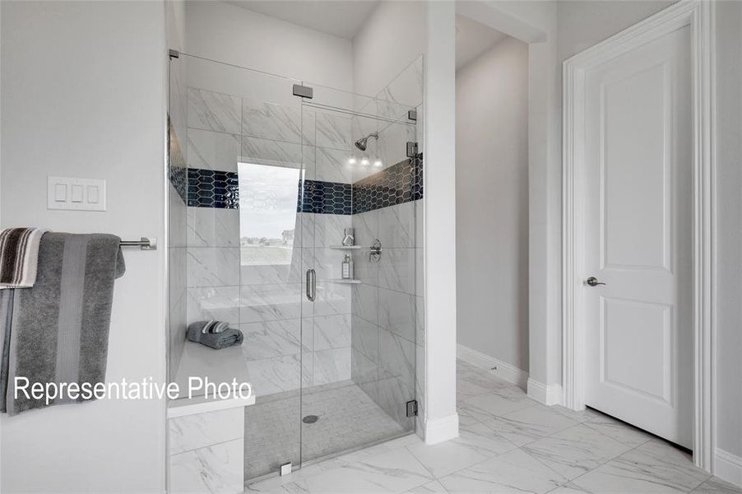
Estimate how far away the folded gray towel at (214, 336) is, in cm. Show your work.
Edges: (187, 327), (243, 341)
True size: about 32.9 cm
Size in the image = sqrt((243 - 187)^2 + (341 - 327)^2) = 58 px
Focal length: about 350 px
Depth = focal length * true size / size in the image = 350 * 32.9 / 58 = 198.5 cm
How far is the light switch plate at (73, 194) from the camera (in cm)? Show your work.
Edges: (47, 193), (106, 195)
True size: about 20.0 cm
Size in the image = sqrt((106 - 47)^2 + (195 - 193)^2) = 59 px
Depth = focal length * true size / size in the image = 350 * 20.0 / 59 = 118.6 cm
